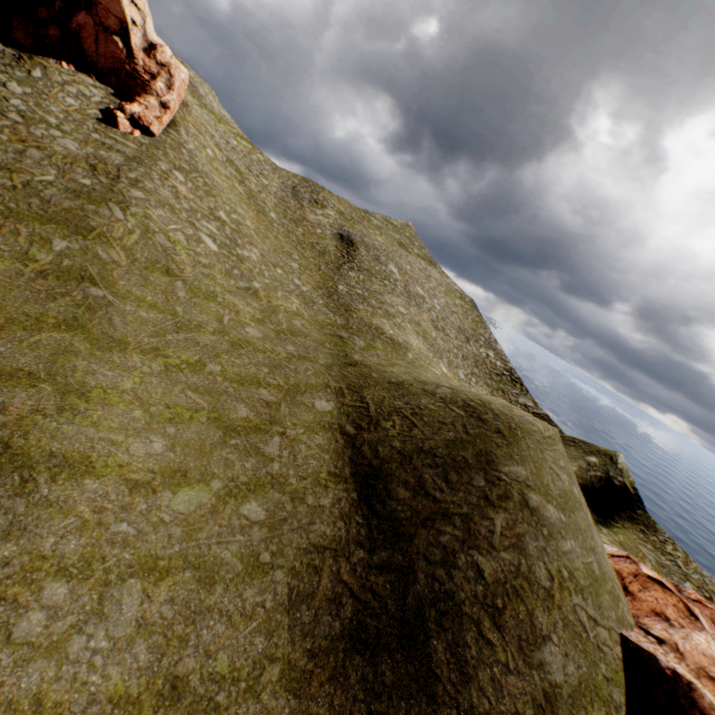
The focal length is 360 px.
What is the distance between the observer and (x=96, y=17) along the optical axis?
26328mm

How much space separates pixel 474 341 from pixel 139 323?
134ft

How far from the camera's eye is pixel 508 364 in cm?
4816

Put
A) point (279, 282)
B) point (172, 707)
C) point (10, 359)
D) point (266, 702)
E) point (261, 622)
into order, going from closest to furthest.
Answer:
point (172, 707) < point (266, 702) < point (261, 622) < point (10, 359) < point (279, 282)

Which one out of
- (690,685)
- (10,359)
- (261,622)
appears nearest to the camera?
(261,622)

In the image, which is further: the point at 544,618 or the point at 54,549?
the point at 544,618

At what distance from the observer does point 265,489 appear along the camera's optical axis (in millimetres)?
15312

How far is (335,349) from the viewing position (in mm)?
26641

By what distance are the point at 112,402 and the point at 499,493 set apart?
17.1 m

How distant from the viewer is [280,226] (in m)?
38.7

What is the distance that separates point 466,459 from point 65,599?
15.5 meters

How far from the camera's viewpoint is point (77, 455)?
12.4 metres

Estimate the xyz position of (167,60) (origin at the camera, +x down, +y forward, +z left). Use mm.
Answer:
(-24878, 29984, 15976)

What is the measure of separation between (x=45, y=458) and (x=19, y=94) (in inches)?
1009

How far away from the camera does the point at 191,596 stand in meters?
11.8

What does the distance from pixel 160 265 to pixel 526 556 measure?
23.9 m

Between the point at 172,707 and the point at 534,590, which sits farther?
the point at 534,590

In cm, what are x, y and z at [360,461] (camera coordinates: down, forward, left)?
(509, 1741, -14)

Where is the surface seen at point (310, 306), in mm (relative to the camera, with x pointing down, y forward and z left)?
(-4317, 30359, 4032)

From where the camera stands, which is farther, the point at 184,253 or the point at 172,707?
the point at 184,253

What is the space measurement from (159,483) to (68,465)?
2882 millimetres

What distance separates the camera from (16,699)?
8.74 meters

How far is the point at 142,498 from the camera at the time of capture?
1277 cm
